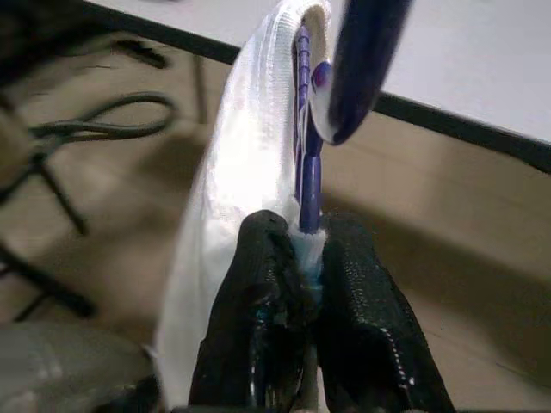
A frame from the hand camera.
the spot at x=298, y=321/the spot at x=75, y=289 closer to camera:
the spot at x=298, y=321
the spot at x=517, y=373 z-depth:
813 millimetres
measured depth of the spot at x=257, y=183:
119 millimetres
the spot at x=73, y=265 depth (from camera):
878 millimetres
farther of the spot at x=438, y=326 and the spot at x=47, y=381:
the spot at x=438, y=326
